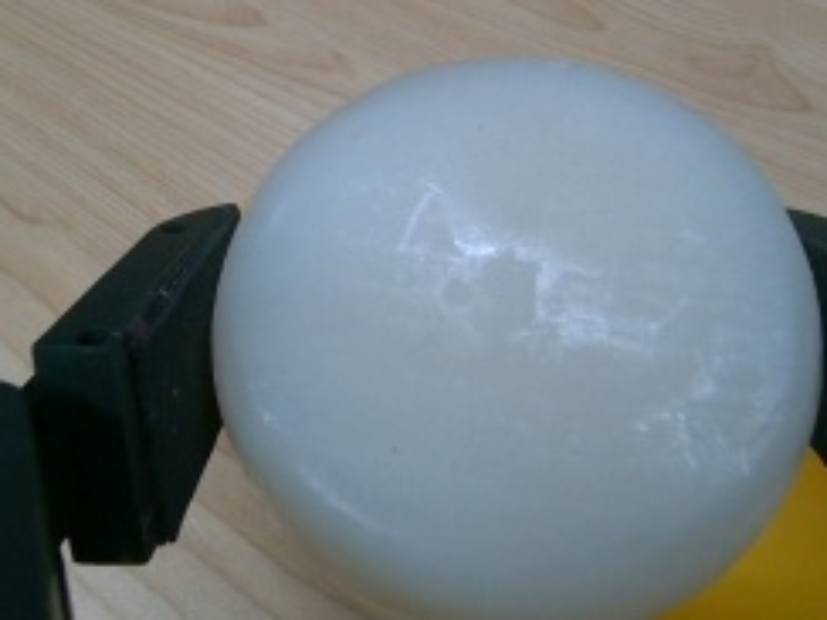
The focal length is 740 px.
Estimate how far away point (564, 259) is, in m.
0.07
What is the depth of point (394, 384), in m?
0.07
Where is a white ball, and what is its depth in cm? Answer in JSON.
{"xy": [520, 326], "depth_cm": 7.3}
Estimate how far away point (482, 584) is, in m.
0.07
